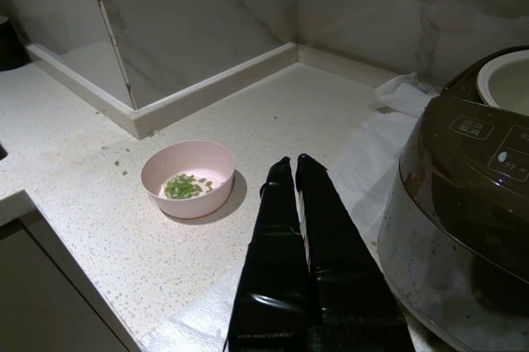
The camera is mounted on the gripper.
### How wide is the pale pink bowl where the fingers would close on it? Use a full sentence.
The pale pink bowl has a width of 0.116 metres.

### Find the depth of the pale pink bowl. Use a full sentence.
The depth of the pale pink bowl is 0.378 metres.

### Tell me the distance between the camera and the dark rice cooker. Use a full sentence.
The dark rice cooker sits 0.176 metres from the camera.

